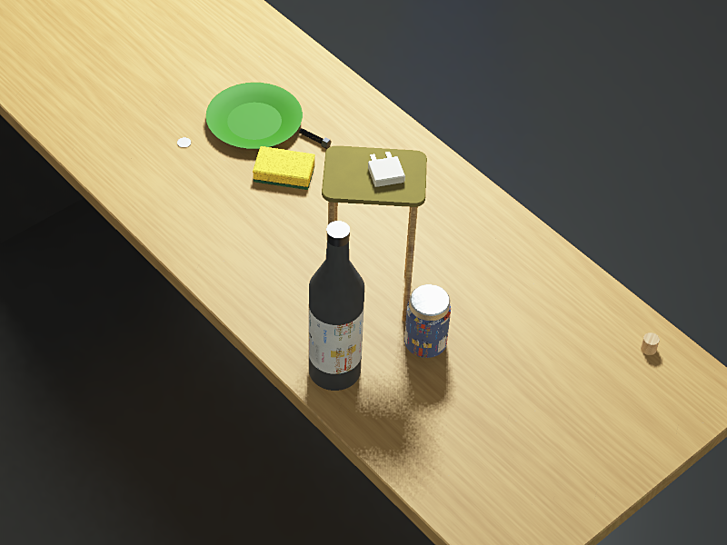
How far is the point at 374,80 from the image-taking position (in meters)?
3.46

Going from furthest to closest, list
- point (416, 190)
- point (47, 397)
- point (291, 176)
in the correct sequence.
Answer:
point (47, 397) > point (291, 176) > point (416, 190)

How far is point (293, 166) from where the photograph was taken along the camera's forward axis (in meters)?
2.36

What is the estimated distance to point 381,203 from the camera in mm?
1996

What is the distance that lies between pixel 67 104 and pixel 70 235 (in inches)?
26.60

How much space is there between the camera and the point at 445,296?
82.57 inches

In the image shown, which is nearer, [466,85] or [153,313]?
[153,313]

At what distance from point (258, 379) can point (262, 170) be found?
25.47 inches

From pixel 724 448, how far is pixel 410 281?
0.98 m

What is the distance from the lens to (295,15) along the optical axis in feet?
11.83

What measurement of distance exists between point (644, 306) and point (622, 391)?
0.17 m

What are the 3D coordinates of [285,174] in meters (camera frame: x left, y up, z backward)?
(0.124, 0.156, -2.351)

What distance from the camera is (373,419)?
207.9 cm

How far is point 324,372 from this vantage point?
208.1 cm

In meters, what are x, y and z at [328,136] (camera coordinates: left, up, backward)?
(0.058, 0.226, -2.449)

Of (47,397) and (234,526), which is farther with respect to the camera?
(47,397)

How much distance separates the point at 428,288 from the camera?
2.11 m
